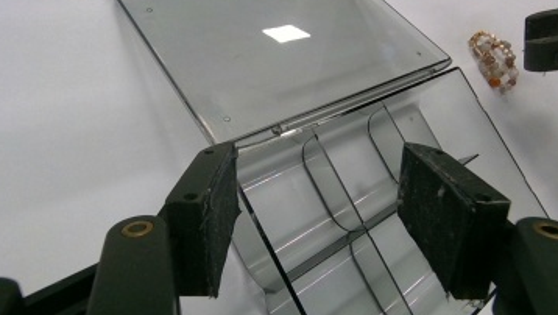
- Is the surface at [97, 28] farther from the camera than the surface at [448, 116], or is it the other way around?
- The surface at [448, 116].
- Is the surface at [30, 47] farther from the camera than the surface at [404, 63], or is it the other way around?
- The surface at [404, 63].
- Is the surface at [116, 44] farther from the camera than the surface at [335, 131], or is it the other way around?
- The surface at [335, 131].
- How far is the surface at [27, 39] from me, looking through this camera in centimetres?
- ~17.2 centimetres.
